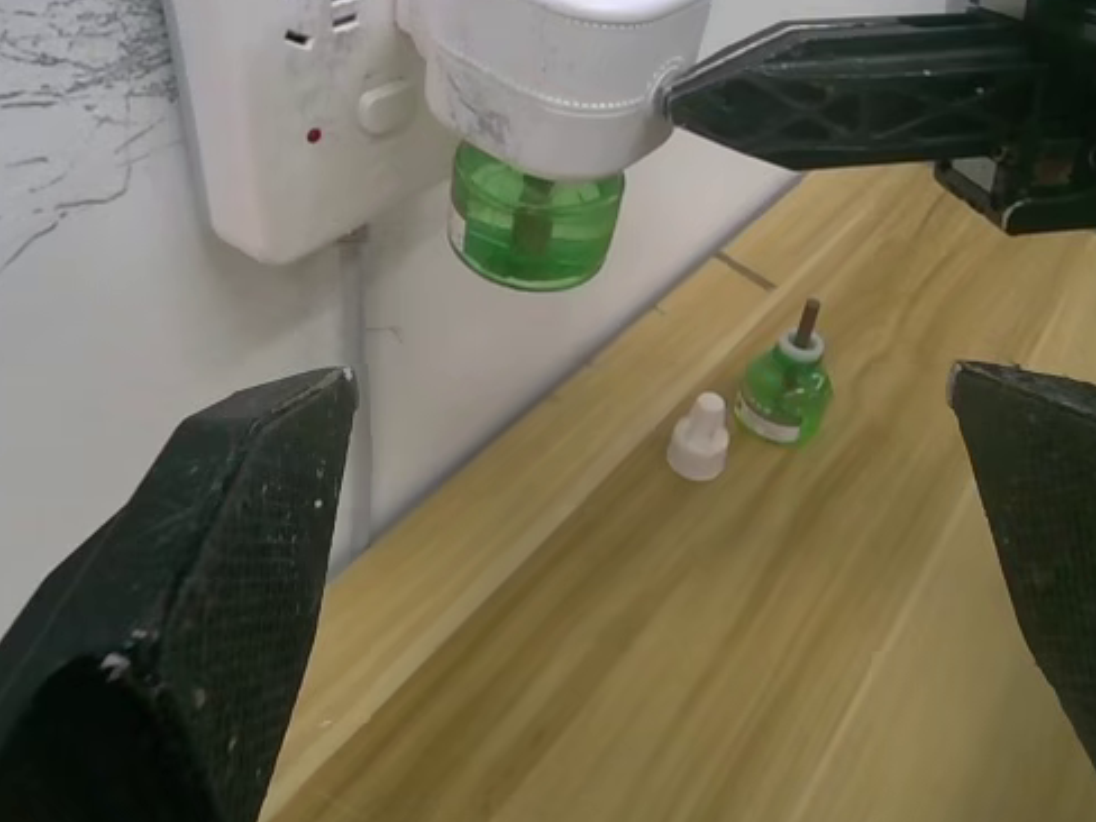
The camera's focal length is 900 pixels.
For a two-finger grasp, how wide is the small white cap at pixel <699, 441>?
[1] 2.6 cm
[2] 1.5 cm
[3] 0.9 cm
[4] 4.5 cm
1
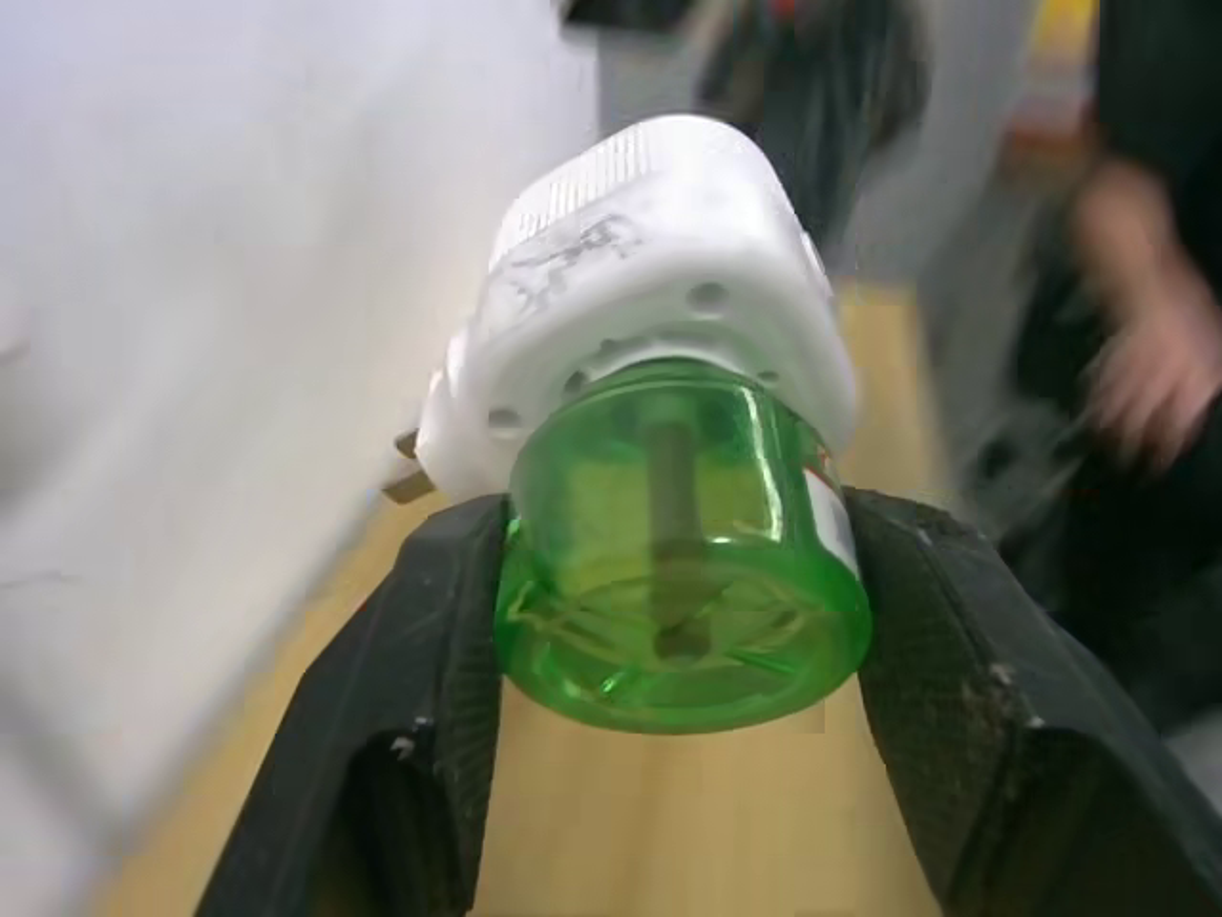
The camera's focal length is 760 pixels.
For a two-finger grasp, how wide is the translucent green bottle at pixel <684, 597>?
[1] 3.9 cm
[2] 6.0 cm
1
